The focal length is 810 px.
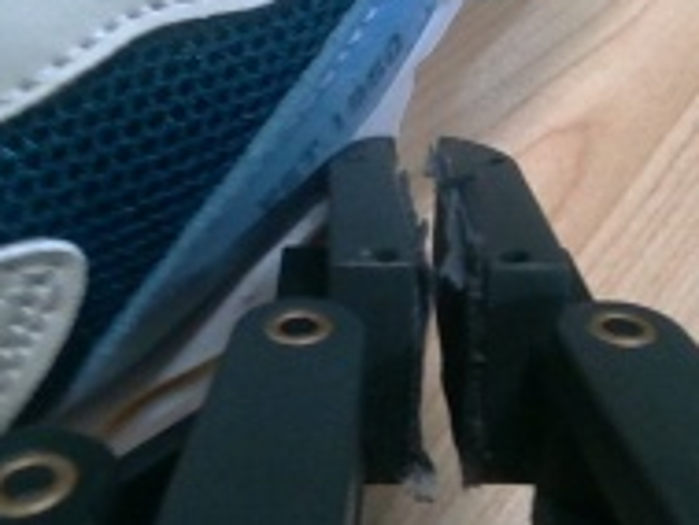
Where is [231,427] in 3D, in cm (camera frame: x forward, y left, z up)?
(6.3, 0.9, -1.3)

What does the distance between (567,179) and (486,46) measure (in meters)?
0.03

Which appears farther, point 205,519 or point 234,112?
point 234,112

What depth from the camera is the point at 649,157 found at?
14.8 centimetres

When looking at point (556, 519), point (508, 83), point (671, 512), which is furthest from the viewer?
point (508, 83)

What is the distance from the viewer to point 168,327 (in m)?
0.10

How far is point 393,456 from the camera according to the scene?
8.3 centimetres

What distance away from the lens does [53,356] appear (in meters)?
0.09

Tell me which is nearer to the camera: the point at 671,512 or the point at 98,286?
the point at 671,512

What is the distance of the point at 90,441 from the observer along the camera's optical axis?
65mm

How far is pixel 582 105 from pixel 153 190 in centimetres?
9.1

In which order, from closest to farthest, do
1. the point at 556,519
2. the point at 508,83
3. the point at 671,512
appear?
the point at 671,512
the point at 556,519
the point at 508,83

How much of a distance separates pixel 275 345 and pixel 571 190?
85mm

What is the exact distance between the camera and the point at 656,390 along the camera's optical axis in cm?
6.5

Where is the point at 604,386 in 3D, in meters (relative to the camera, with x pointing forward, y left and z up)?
(0.066, -0.021, -0.010)

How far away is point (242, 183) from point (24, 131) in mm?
25

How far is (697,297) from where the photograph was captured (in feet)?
0.46

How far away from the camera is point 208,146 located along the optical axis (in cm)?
9.3

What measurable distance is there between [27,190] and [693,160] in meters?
0.12

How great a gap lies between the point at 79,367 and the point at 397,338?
0.121 ft

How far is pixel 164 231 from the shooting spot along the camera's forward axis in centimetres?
9.2

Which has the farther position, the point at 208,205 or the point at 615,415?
the point at 208,205

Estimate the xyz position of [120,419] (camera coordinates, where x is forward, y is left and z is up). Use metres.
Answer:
(0.095, 0.027, -0.018)
